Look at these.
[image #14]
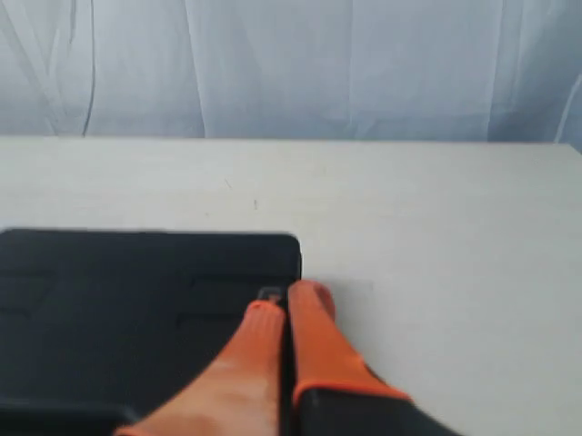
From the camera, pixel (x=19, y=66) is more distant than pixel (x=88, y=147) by 11.2 centimeters.
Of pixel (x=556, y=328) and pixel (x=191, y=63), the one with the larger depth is pixel (x=191, y=63).
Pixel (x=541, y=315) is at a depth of 36.2 centimeters.
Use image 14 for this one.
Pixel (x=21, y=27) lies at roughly 74.0 centimeters from the camera.
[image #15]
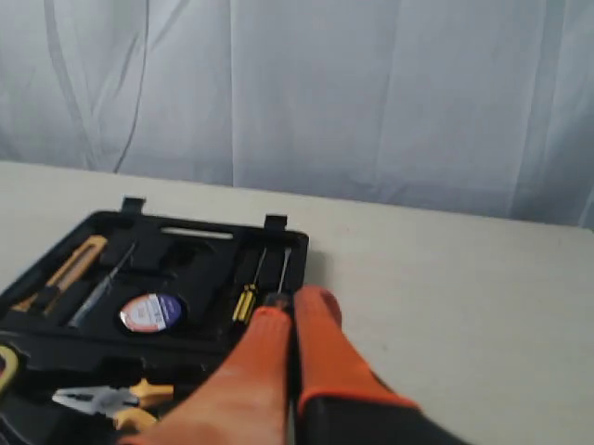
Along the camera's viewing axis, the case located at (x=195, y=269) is 49.6 centimeters out.
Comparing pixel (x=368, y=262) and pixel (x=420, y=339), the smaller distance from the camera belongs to pixel (x=420, y=339).
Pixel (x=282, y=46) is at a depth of 71.0 centimeters.
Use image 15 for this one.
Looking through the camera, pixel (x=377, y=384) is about 7.7 centimeters away.
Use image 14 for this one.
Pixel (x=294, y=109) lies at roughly 74.7 centimeters from the camera.
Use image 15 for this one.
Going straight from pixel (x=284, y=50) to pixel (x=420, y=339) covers 48.2 centimeters.
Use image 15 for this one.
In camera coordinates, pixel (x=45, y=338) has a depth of 38.9 centimeters.
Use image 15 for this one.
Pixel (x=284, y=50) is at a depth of 71.2 centimeters.
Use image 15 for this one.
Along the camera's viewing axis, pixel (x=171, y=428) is 6.3 centimeters out.
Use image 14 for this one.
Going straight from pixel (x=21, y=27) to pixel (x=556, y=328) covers 84.5 centimeters.
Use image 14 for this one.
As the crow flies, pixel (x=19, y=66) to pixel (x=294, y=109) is 47.8 centimeters.
